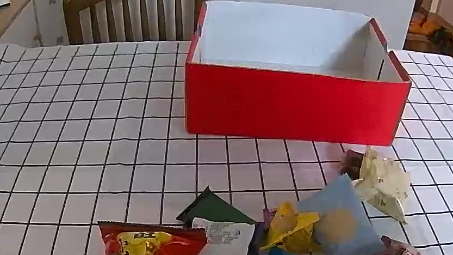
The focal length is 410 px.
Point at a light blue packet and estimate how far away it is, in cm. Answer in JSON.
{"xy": [341, 227], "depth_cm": 38.0}
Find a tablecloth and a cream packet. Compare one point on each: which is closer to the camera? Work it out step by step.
Tablecloth: at (14, 152), depth ≈ 47.7 cm
Cream packet: at (384, 187), depth ≈ 43.2 cm
Depths: 43.2 < 47.7
Answer: cream packet
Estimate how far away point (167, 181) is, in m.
0.465
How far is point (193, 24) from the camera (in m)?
1.206
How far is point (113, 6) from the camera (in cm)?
103.9
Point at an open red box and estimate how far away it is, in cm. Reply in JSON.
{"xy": [291, 104], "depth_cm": 49.5}
